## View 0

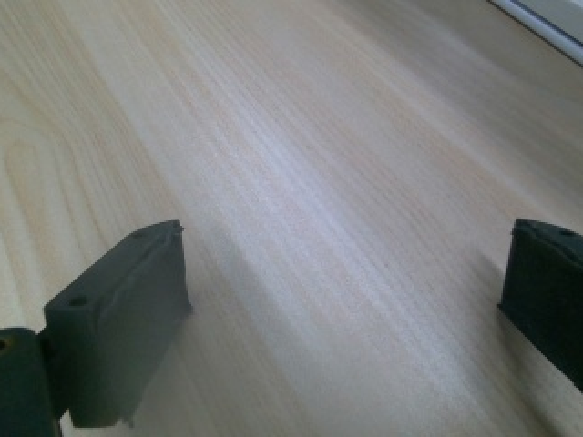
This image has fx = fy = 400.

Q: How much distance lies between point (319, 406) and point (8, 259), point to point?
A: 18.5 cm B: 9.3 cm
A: B: 9.3 cm
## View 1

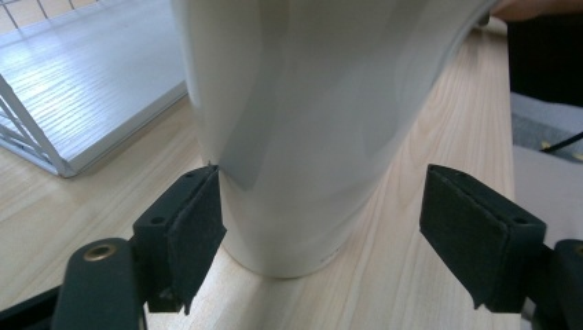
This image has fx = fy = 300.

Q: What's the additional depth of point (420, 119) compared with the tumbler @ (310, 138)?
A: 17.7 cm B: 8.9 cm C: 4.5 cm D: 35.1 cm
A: A: 17.7 cm
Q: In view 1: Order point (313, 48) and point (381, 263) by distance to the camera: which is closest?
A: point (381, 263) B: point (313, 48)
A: B: point (313, 48)
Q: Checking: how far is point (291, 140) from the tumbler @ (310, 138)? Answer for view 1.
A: 0.5 cm
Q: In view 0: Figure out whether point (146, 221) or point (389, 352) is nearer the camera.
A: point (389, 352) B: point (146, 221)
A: A: point (389, 352)
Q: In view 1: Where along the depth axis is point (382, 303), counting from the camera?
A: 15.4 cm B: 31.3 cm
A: A: 15.4 cm
